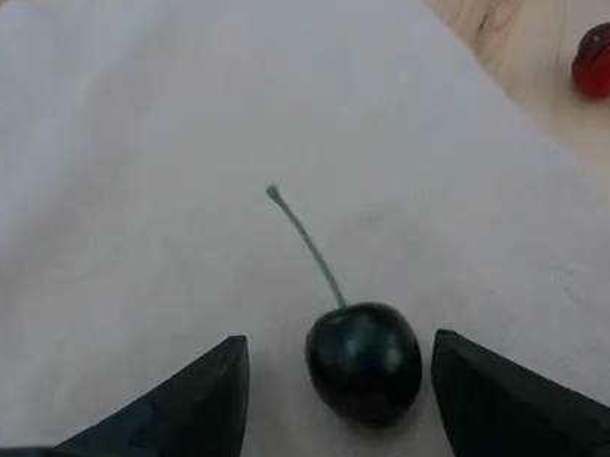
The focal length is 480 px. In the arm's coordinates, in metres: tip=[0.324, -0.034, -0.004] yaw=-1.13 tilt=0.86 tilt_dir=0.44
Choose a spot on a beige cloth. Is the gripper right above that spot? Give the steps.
Beige cloth: pixel (111, 222)
Going straight down, the gripper lands at: (338, 354)
Error right in the image ≈ -0.061 m
Error up in the image ≈ 0.041 m
Image right, in the arm's axes = (cos(yaw), sin(yaw)) = (cos(-1.13), sin(-1.13)) = (0.427, -0.904)
Image up, in the arm's axes = (-sin(yaw), cos(yaw)) = (0.904, 0.427)
Move = error right × image right + error up × image up = -0.061 × (0.427, -0.904) + 0.041 × (0.904, 0.427) = (0.011, 0.073) m
Goal = tip + move = (0.324, -0.034) + (0.011, 0.073) = (0.335, 0.039) m
Length of the move = √(0.011² + 0.073²) = 0.074 m
Lined up (within 0.02 m)? 0.074 ≥ 0.02, so no
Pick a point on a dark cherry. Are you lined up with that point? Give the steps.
Dark cherry: pixel (363, 360)
Going straight down, the gripper lands at: (338, 354)
Error right in the image ≈ 0.005 m
Error up in the image ≈ -0.004 m
Image right, in the arm's axes = (cos(yaw), sin(yaw)) = (cos(-1.13), sin(-1.13)) = (0.427, -0.904)
Image up, in the arm's axes = (-sin(yaw), cos(yaw)) = (0.904, 0.427)
Move = error right × image right + error up × image up = 0.005 × (0.427, -0.904) + (-0.004) × (0.904, 0.427) = (-0.001, -0.006) m
Goal = tip + move = (0.324, -0.034) + (-0.001, -0.006) = (0.323, -0.040) m
Length of the move = √((-0.001)² + (-0.006)²) = 0.006 m
Lined up (within 0.02 m)? 0.006 < 0.02, so yes
